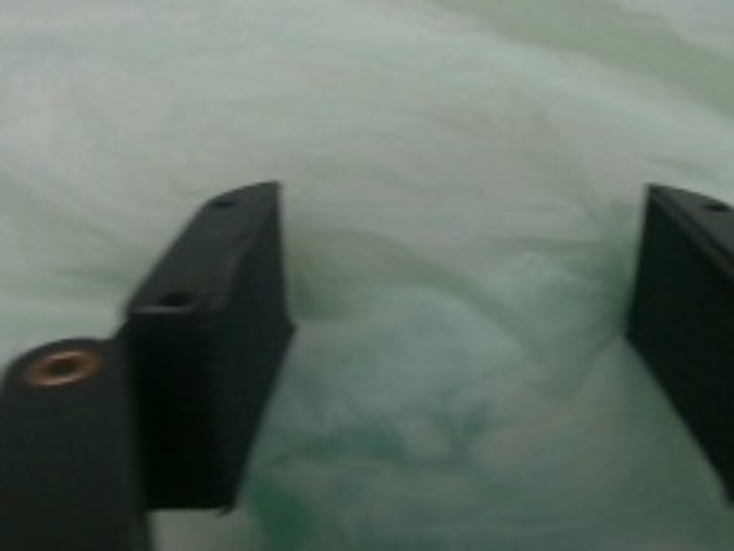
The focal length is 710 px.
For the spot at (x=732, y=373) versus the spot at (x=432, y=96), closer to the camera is the spot at (x=732, y=373).
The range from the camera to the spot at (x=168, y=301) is 0.077 m.
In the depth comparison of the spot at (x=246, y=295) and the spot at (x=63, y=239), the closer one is the spot at (x=246, y=295).
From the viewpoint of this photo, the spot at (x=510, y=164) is 0.108 m away.
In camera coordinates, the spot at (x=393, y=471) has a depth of 0.099 m.
